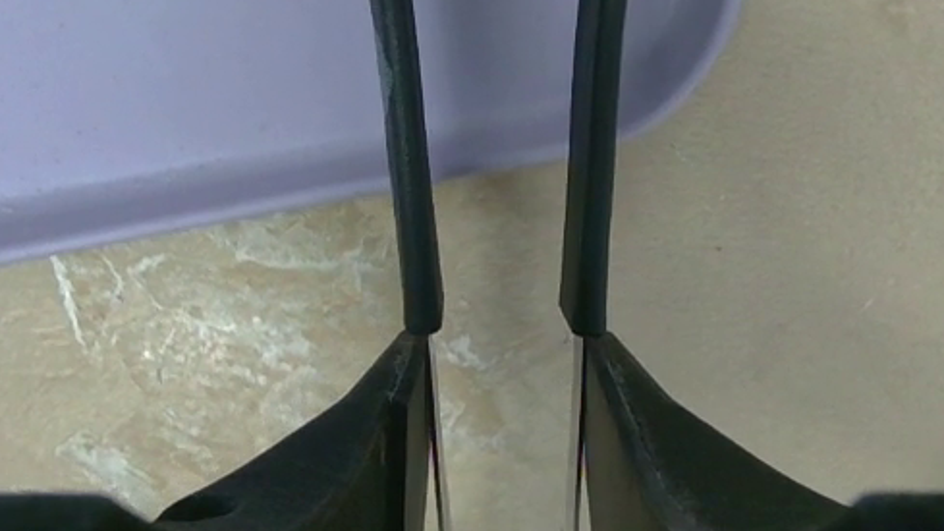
Determine if the end effector, advanced 3 inches along its pointing direction, would still be short of the lilac tray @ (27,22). no
sideways move needed to align with the lilac tray, in inches? left: 3.2 inches
